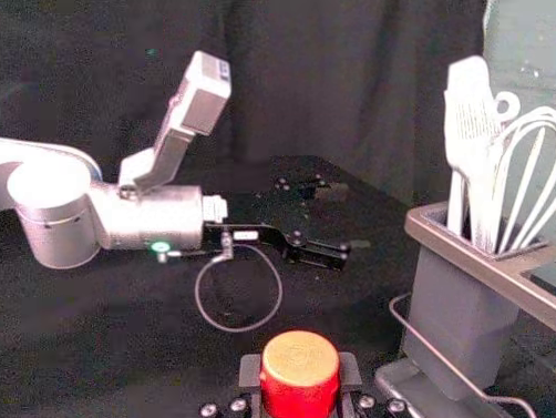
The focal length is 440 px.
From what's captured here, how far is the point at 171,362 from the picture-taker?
0.377 metres

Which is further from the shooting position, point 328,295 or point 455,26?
point 455,26

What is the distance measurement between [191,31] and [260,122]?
0.204 metres

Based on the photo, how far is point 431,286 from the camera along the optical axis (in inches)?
11.78

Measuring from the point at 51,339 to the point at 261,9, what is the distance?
0.597m

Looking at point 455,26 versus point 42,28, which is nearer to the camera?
point 42,28

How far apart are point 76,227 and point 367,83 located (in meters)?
0.668

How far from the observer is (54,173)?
0.325 m

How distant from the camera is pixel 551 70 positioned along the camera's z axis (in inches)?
29.36

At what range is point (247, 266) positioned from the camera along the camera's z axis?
50.6 centimetres

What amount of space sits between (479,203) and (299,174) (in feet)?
1.742

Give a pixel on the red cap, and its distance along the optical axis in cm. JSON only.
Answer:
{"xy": [300, 378], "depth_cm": 13.1}

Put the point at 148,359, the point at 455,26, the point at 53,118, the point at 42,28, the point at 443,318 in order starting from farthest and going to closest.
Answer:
the point at 455,26
the point at 53,118
the point at 42,28
the point at 148,359
the point at 443,318

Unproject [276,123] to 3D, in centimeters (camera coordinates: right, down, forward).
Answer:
(-0.3, -16.3, 83.4)

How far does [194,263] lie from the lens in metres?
0.509

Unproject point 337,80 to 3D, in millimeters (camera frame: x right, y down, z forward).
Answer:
(113, -244, 831)

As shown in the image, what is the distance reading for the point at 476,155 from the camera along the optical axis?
0.861ft

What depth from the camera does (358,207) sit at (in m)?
0.658
